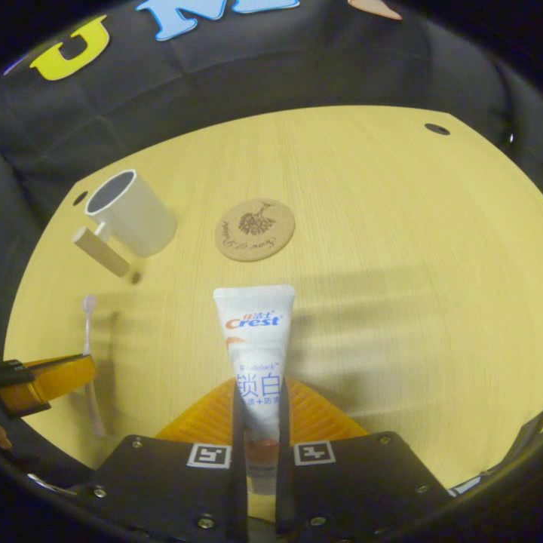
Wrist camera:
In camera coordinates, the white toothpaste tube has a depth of thirteen centimetres.
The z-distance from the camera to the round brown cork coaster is twenty-seven centimetres.
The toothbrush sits seventeen centimetres from the camera.
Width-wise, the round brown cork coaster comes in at ten centimetres.
